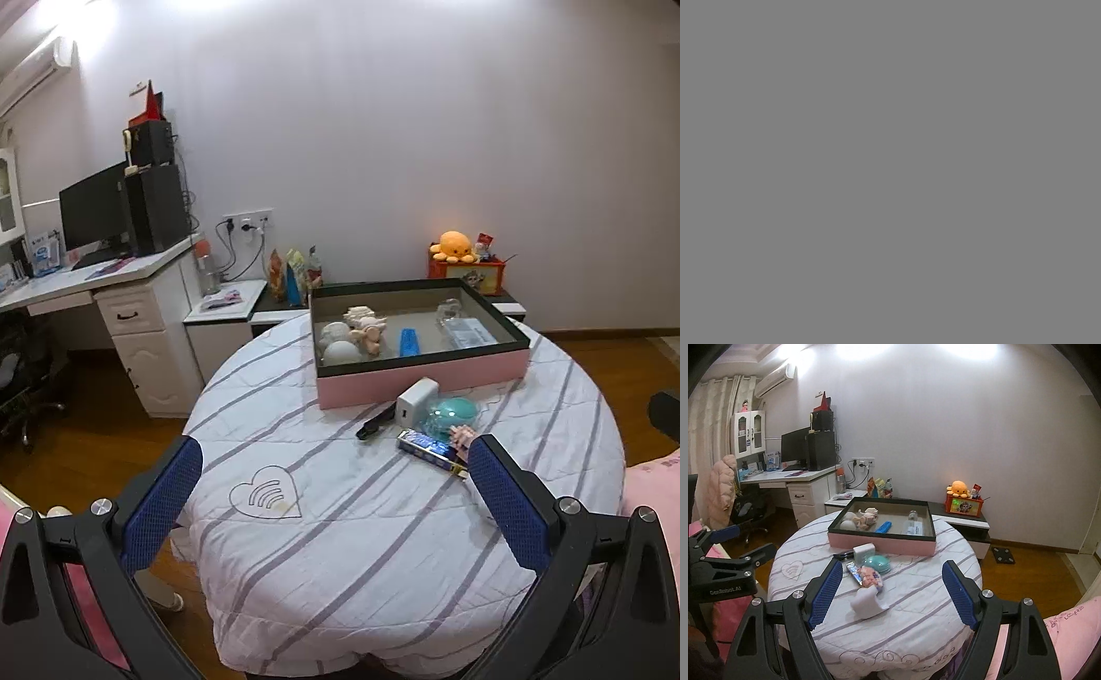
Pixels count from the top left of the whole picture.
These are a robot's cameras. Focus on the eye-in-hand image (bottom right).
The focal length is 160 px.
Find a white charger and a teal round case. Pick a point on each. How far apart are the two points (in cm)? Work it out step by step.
White charger: at (864, 550), depth ≈ 35.9 cm
Teal round case: at (878, 563), depth ≈ 33.6 cm
Offset in the image plane ≈ 4.1 cm
Depth offset = 35.9 − 33.6 = 2.3 cm
Total distance = √(offset in the image plane² + depth offset²) = √(4.1² + 2.3²) = 4.7 cm
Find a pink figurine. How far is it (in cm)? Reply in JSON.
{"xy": [869, 576], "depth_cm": 28.3}
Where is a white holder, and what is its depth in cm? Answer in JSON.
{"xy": [866, 603], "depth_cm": 23.0}
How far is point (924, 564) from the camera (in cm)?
36.4
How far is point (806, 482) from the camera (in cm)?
113.9
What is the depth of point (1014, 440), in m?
1.02
